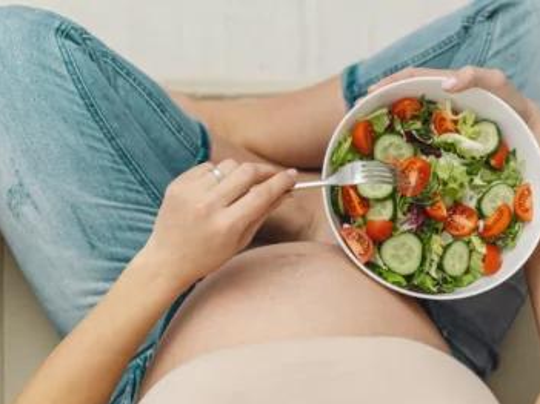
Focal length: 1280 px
Not the length, the width: how wide is the white ceramic bowl at x=510, y=137? Reply in plain English. Just about 8.0 inches.
For my lab report, what is the width of the salad in bowl at x=434, y=197? Reply in plain English. 8.0 inches or so.
How far from the camera would you say the salad in bowl at x=434, y=197 is? Reply in plain English. About 47.4 inches from the camera.
How far does the white ceramic bowl at x=510, y=137 lie from the point of view of this shot? Reply in plain English. The camera is 47.2 inches from the white ceramic bowl at x=510, y=137.
